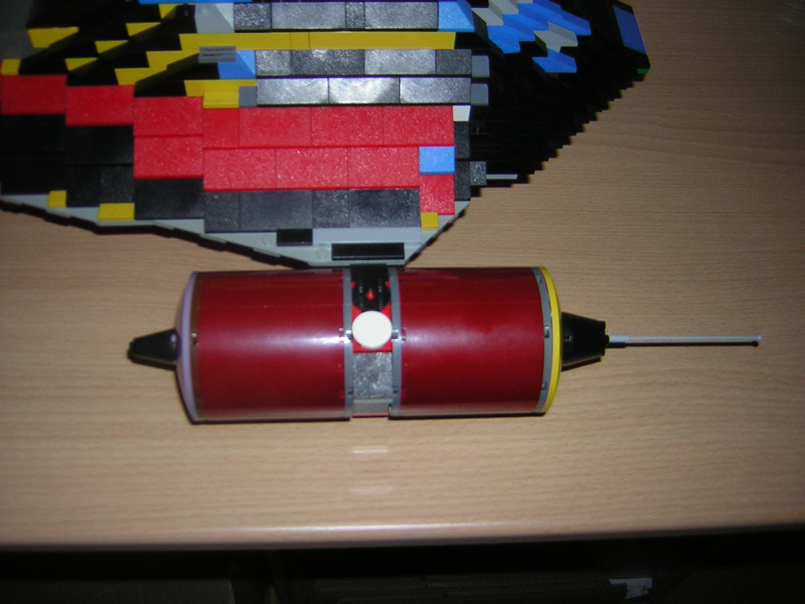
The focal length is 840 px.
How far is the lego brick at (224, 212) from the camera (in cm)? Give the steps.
Endpoints: (222, 192), (222, 232)
Real size ≈ 1.8 cm
Apparent size = 232 - 192 = 40 px
Depth = focal length * real size / apparent size = 840 * 1.8 / 40 = 37.8 cm
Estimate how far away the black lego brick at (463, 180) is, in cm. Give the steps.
Endpoints: (462, 160), (463, 200)
Real size ≈ 1.9 cm
Apparent size = sqrt((463 - 462)^2 + (200 - 160)^2) = 40 px
Depth = focal length * real size / apparent size = 840 * 1.9 / 40 = 39.9 cm
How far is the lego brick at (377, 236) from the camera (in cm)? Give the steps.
Endpoints: (312, 236), (422, 234)
Real size ≈ 4.9 cm
Apparent size = sqrt((422 - 312)^2 + (236 - 234)^2) = 110 px
Depth = focal length * real size / apparent size = 840 * 4.9 / 110 = 37.4 cm
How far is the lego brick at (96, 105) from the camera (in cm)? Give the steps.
Endpoints: (66, 105), (133, 104)
Real size ≈ 3.0 cm
Apparent size = sqrt((133 - 66)^2 + (105 - 104)^2) = 67 px
Depth = focal length * real size / apparent size = 840 * 3.0 / 67 = 37.6 cm
